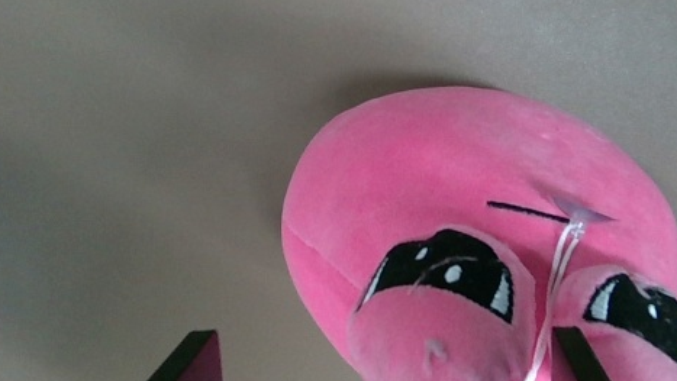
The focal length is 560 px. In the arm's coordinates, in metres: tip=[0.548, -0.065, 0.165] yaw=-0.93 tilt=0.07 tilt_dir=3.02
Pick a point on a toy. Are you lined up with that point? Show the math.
Toy: at (464, 220)
Spot straight below the gripper: (386, 339)
Error right in the image ≈ 0.023 m
Error up in the image ≈ 0.026 m
Image right, in the arm's axes = (cos(yaw), sin(yaw)) = (cos(-0.93), sin(-0.93)) = (0.598, -0.802)
Image up, in the arm's axes = (-sin(yaw), cos(yaw)) = (0.802, 0.598)
Move = error right × image right + error up × image up = 0.023 × (0.598, -0.802) + 0.026 × (0.802, 0.598) = (0.035, -0.003) m
New position = tip + move = (0.548, -0.065) + (0.035, -0.003) = (0.583, -0.068) m
Length of the move = √(0.035² + (-0.003)²) = 0.035 m
Lined up (within 0.02 m)? 0.035 ≥ 0.02, so no
